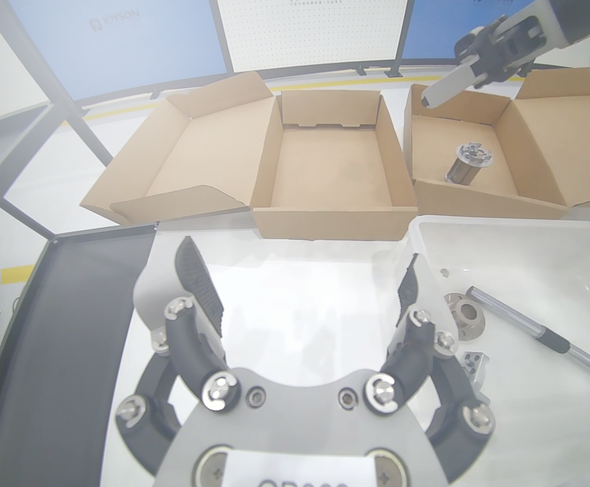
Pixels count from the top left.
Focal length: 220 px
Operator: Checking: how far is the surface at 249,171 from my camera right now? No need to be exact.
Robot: The camera is 32 centimetres from the surface at 249,171.
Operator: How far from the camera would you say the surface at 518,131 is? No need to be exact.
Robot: 37 centimetres, roughly.
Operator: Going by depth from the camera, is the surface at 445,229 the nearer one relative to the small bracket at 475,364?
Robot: No
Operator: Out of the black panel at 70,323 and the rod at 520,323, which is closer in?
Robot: Looks like the rod.
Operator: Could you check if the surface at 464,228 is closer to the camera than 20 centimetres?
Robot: No
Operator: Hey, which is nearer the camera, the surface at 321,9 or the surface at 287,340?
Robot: The surface at 287,340, it seems.
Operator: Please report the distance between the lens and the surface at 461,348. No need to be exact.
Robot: 24 centimetres, roughly.
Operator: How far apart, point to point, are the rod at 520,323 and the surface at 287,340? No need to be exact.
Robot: ~29 centimetres
